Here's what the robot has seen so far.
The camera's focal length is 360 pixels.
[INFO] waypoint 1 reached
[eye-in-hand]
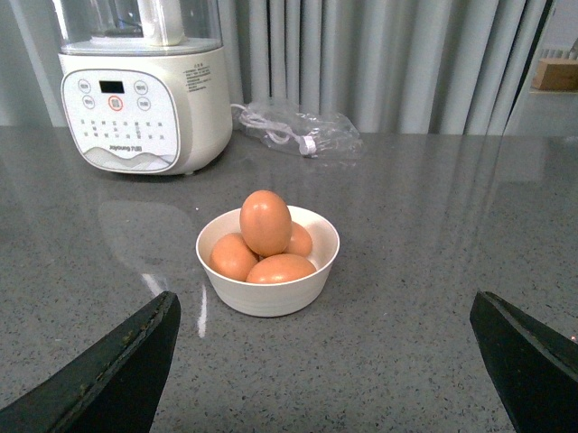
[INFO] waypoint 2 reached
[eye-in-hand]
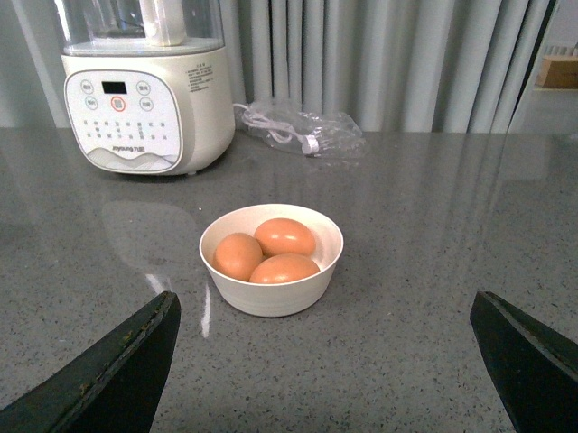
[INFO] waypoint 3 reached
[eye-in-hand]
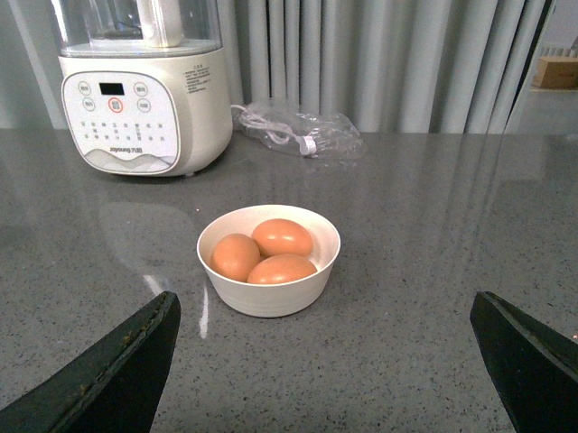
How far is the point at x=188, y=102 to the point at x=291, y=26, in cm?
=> ~28.3 cm
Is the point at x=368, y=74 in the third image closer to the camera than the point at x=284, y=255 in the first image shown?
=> no
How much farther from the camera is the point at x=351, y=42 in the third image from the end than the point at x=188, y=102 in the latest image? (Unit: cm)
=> 20.3 cm
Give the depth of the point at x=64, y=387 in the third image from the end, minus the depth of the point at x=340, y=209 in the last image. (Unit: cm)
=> -37.9 cm
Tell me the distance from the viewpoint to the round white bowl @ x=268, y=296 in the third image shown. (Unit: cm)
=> ~26.5 cm
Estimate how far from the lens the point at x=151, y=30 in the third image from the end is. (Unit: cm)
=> ~44.0 cm
